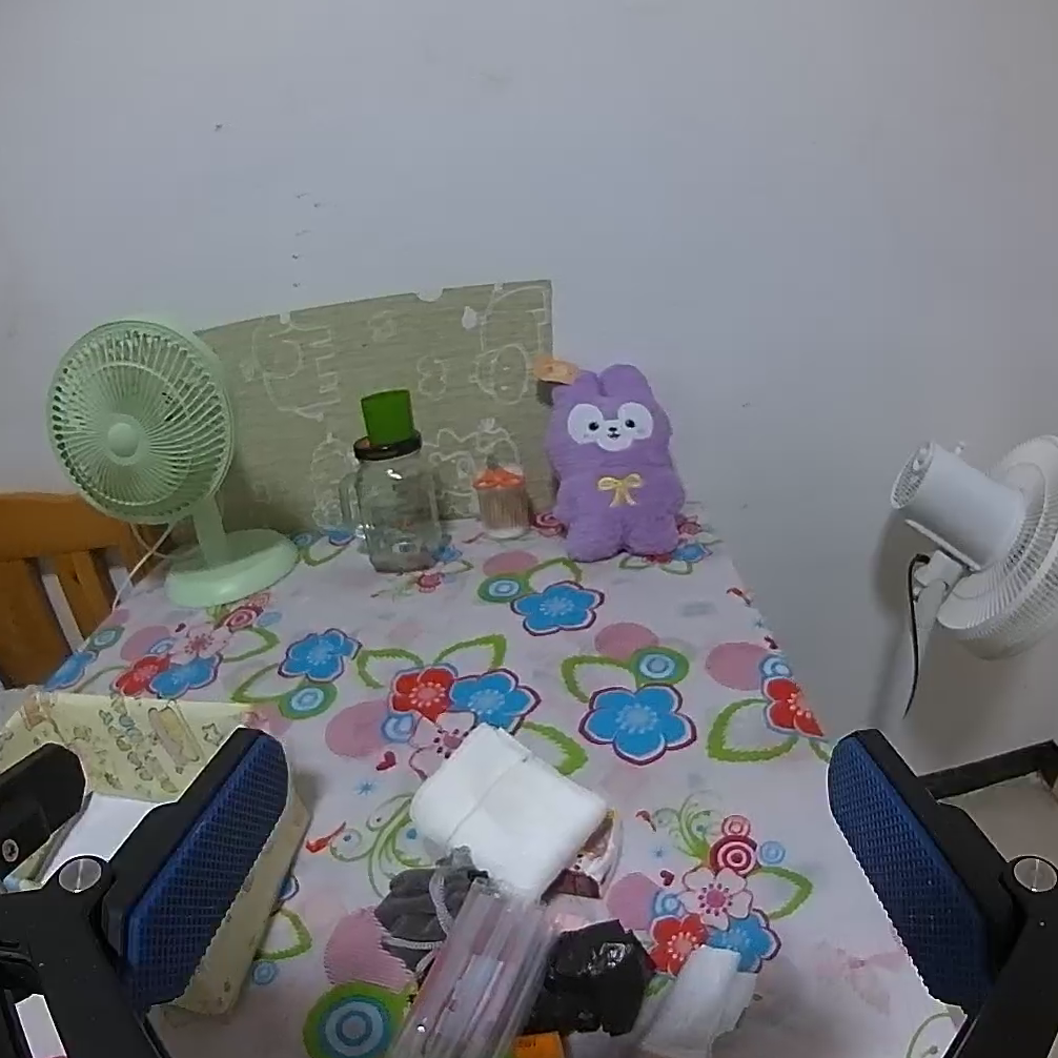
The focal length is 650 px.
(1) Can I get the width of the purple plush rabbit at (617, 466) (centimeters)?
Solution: About 12.8 cm, judging by the image.
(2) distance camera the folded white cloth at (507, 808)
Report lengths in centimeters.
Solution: Maybe 31.2 cm.
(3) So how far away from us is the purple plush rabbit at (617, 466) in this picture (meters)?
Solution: It's about 0.658 m away.
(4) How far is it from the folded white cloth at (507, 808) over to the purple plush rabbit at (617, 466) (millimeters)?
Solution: I get 417 mm.
